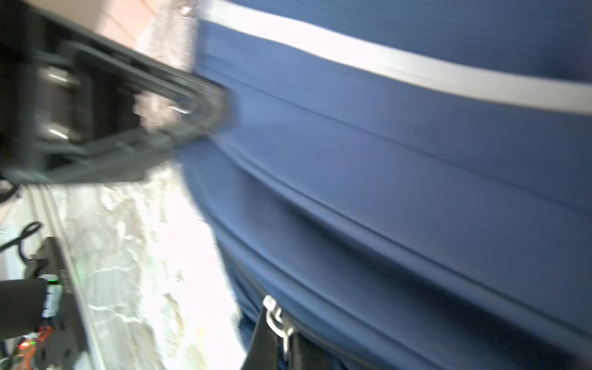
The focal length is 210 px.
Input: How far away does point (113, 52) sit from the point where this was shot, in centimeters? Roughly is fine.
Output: 9 cm
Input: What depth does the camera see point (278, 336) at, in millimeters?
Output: 66 mm
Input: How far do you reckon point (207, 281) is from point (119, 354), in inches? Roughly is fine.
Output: 5 in
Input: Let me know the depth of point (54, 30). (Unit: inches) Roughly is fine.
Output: 3 in
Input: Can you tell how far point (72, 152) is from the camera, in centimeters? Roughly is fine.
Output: 8 cm
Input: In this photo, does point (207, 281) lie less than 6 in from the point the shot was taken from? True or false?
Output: false
